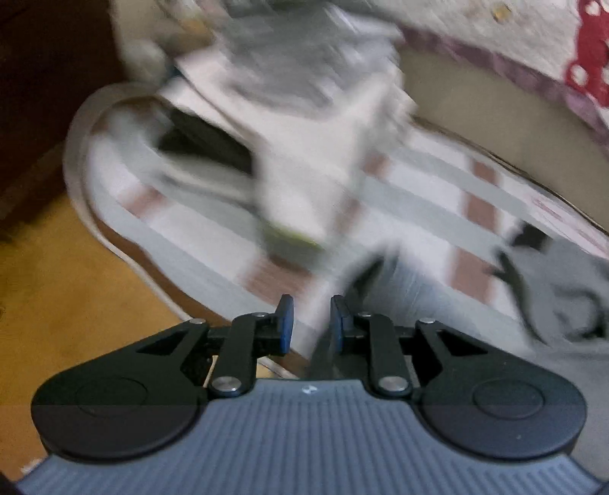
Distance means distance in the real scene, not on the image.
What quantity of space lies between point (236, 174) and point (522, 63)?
55.0 cm

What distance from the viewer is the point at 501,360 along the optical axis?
0.203 ft

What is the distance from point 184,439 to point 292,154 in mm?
261

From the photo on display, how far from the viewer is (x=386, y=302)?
0.966 ft

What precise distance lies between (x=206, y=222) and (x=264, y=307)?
14.2 cm

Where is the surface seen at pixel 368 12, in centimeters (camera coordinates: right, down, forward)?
(6.0, -24.1, 22.4)

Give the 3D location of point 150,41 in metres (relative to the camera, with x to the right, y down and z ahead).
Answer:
(-0.399, -0.494, 0.489)

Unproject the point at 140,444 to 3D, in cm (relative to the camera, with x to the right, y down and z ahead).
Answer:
(-3.3, 3.9, 3.6)

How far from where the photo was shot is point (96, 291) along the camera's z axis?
27.3 centimetres

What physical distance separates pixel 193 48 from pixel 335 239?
553 mm

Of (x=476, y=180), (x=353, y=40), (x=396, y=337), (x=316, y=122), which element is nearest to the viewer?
(x=396, y=337)

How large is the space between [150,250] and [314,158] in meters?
0.231

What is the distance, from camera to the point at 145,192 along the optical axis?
0.378 metres

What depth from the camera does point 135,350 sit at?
2.74 inches

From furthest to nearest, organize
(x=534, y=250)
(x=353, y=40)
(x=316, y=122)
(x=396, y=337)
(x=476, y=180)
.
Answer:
1. (x=476, y=180)
2. (x=534, y=250)
3. (x=316, y=122)
4. (x=353, y=40)
5. (x=396, y=337)

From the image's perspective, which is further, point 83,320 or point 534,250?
point 534,250

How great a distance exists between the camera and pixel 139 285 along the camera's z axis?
0.289 metres

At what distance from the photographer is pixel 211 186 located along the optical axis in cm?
36.2

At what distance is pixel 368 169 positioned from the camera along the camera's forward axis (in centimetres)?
43.8

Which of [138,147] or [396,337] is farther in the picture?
[138,147]

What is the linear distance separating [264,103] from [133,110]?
0.276m

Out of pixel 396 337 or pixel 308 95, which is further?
pixel 308 95

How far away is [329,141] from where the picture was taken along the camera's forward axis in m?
0.277
